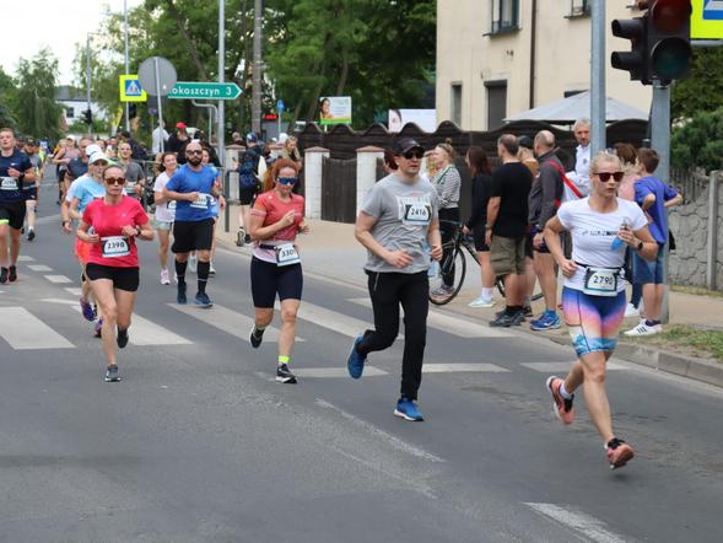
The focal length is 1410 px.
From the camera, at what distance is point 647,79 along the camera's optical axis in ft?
41.5

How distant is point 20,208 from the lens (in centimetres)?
1795

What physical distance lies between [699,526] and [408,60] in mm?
50768

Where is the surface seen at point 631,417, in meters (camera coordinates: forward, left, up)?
(9.45, -1.81, -0.97)

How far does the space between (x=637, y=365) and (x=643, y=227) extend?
4.02 metres

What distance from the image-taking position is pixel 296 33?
180 feet

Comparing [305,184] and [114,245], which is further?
[305,184]

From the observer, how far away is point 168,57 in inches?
2571

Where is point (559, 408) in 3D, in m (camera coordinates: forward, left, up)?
(8.63, -1.21, -0.84)

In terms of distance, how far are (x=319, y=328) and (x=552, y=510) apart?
7.25 meters

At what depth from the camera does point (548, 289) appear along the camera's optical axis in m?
14.1

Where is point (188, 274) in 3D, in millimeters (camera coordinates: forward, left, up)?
(19229, 2360, -42)

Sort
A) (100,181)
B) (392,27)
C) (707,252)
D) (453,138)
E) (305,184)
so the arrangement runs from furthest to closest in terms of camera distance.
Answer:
(392,27) → (305,184) → (453,138) → (707,252) → (100,181)

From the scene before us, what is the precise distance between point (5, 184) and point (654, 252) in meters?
11.4

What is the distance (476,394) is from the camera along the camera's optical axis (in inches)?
397

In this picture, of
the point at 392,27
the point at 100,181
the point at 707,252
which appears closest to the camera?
the point at 100,181

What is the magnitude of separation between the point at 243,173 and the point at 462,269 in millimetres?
8491

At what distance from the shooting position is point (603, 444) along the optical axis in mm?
8357

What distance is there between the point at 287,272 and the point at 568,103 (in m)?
14.3

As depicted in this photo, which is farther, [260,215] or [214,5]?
[214,5]

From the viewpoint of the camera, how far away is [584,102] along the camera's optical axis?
78.9ft

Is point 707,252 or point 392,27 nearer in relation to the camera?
point 707,252

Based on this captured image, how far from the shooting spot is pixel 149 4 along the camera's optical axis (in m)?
56.5
